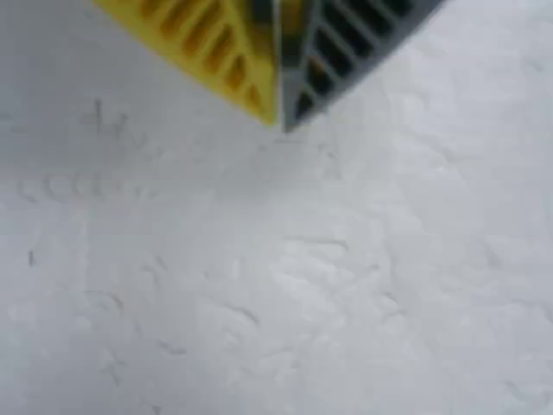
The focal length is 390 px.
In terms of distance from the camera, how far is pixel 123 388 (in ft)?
0.490

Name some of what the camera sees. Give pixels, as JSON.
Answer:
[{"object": "white mat", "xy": [302, 286]}]
